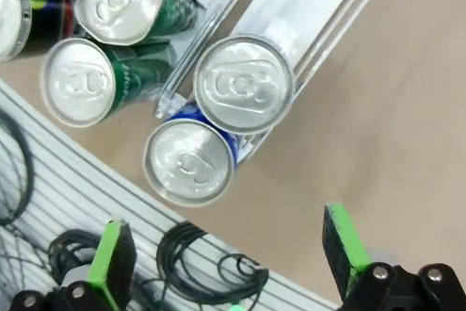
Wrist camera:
Verify: width of one of the blue cans > 3 cm? (yes/no)
yes
How far away from the viewer does the blue cans sit in centimetres? Tell me briefly.
16.5 cm.
